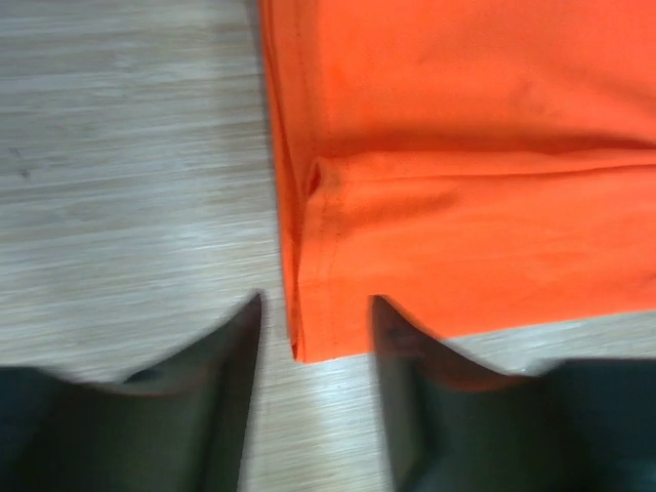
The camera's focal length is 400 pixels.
Find the depth of the point at (99, 25). Measure in mm. Reply in plain English. Approximately 128 millimetres.
Guess how far the point at (577, 262) is from the lens. Measure in mm. Reply in plain English. The camera is 232 millimetres from the point at (577, 262).
Work out how far the point at (587, 158) is from the camera's viewpoint. Measure in mm. Reply in plain English. About 185 millimetres from the camera.
